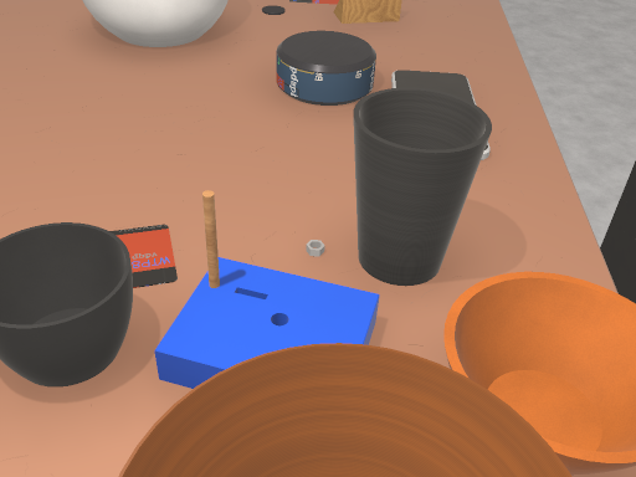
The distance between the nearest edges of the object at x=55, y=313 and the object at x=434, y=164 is 12.2 cm.
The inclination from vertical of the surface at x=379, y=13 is 0°.
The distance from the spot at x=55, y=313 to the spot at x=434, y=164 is 20.6 cm.
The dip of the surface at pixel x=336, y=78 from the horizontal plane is 89°.
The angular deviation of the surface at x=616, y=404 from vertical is 31°.
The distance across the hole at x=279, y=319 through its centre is 0.9 cm.
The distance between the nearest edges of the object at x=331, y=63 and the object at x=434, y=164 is 16.7 cm.
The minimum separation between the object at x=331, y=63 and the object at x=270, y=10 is 13.8 cm.
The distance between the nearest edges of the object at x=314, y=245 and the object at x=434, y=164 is 2.0 cm.
